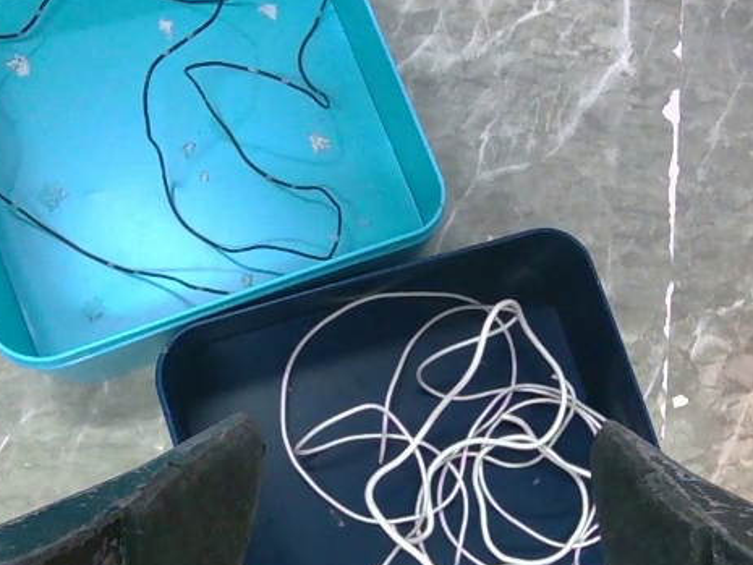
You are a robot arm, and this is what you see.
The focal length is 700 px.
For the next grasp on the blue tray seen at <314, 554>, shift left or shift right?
left
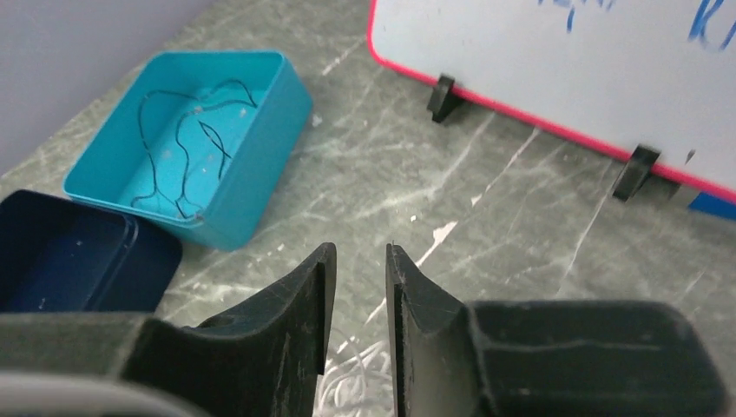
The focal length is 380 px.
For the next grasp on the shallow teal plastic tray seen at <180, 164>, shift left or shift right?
left
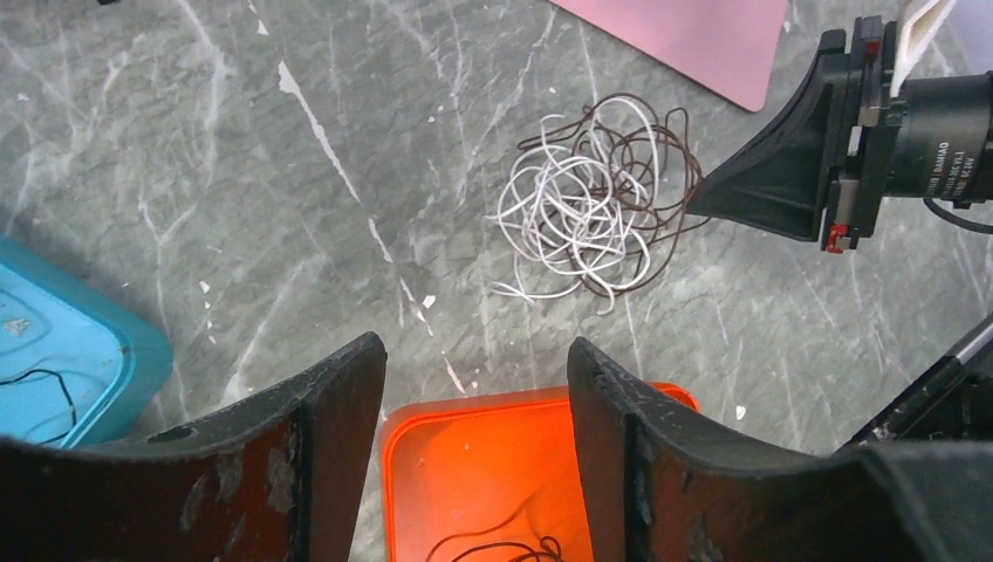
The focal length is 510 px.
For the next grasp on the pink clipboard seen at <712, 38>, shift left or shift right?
right
